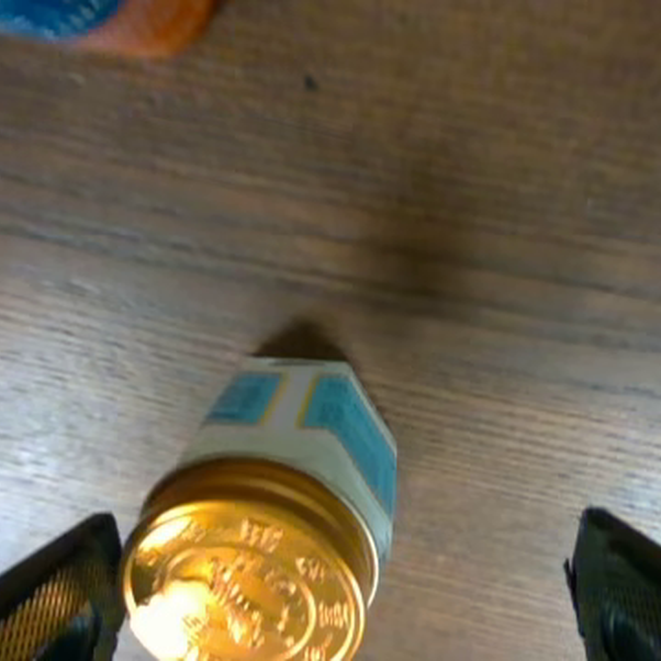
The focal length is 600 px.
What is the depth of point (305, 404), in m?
0.11
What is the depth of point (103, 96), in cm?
11.7
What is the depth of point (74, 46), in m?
0.11
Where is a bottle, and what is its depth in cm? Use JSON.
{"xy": [142, 28], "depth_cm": 9.5}
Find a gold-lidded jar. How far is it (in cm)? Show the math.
Pixel: (252, 566)
Endpoints: (123, 559), (377, 559)
Size in the image = 377 − 123 = 254 px
True size ≈ 3.9 cm
Distance = focal length × true size / size in the image = 600 × 3.9 / 254 = 9.2 cm
